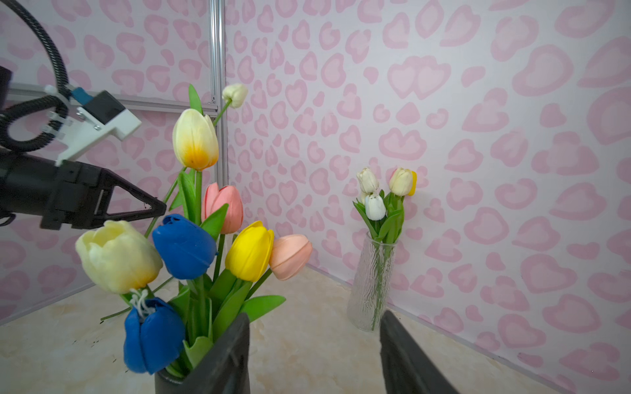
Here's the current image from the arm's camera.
Suppose the blue tulip at [185, 245] gets bumped rightward in the photo. Does that move it toward the centre?
Answer: yes
To keep the orange tulip at [218, 197] in the shot while discarding one half, right or left, which half goes?
Answer: right
Hit the blue tulip at [185, 245] sideways toward the farthest side edge of the frame. Which way is that, right or left?
Answer: right
If the image is read out row by row starting from the top, is the leaf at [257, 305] reached after the blue tulip at [185, 245]?
Answer: yes
Should the gripper head right in the camera's view if it wants to get sideways closer to the leaf?
Answer: no
Seen from the camera, to align the gripper with the leaf, should I move the leaf right or left?
Answer: right
